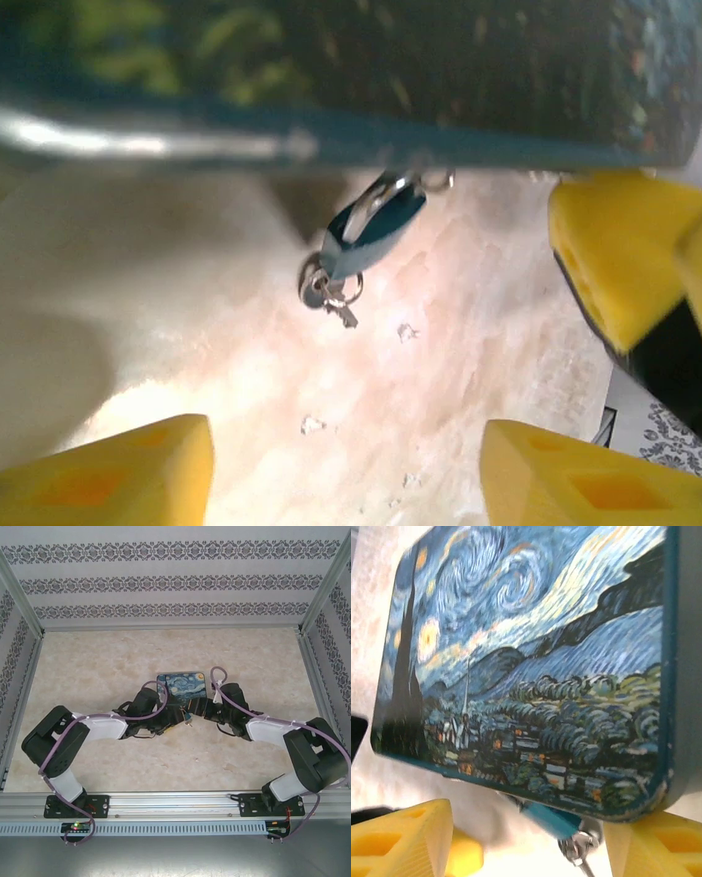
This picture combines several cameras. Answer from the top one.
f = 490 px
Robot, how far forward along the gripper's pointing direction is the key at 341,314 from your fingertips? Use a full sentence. The forward offset of the key at 341,314 from the gripper's fingertips along the gripper's axis is 5.9 centimeters.
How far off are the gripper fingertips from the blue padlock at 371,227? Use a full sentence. The straight-line distance between the gripper tips and the blue padlock at 371,227 is 4.5 centimeters.
